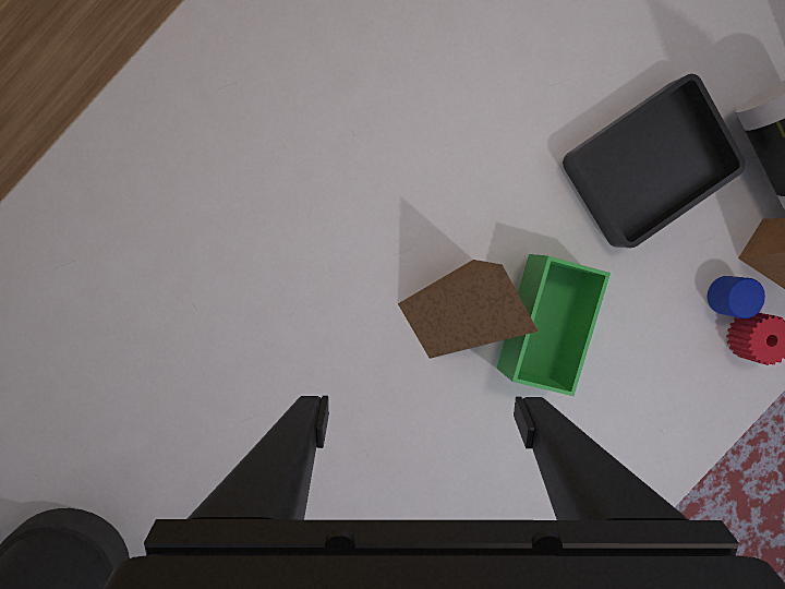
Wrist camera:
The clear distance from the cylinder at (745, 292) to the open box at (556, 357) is 10.2 cm.
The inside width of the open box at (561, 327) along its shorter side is 4.1 cm.
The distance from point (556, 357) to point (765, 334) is 15.7 cm.
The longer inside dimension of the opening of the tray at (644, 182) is 10.1 cm.
